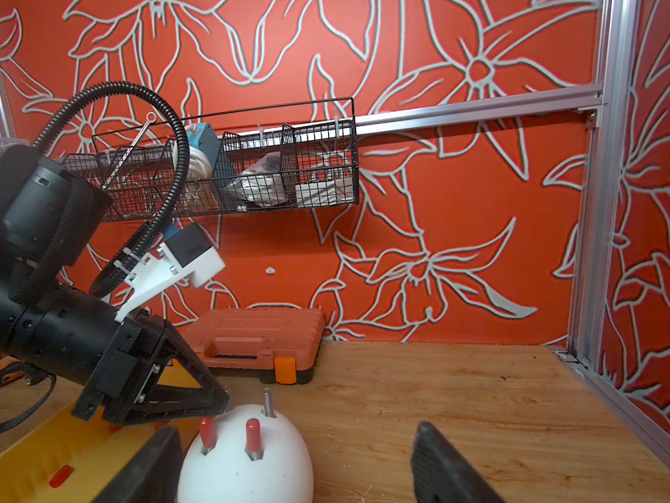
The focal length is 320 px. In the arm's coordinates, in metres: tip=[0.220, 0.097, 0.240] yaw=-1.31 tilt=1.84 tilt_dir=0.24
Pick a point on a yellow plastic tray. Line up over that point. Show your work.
Yellow plastic tray: pixel (11, 479)
Where the gripper would land: below the picture
Error right in the picture ~ -0.330 m
Error up in the picture ~ 0.213 m
Picture right, in the arm's axes = (cos(yaw), sin(yaw)) = (cos(-1.31), sin(-1.31)) = (0.258, -0.966)
Picture up, in the arm's axes = (-sin(yaw), cos(yaw)) = (0.966, 0.258)
Move = error right * picture right + error up * picture up = -0.330 * (0.258, -0.966) + 0.213 * (0.966, 0.258) = (0.121, 0.374) m
New position = tip + move = (0.220, 0.097) + (0.121, 0.374) = (0.341, 0.471) m
Distance to move = sqrt(0.121**2 + 0.374**2) = 0.393 m
Lined up to begin with (within 0.02 m)? 0.393 >= 0.02, so no
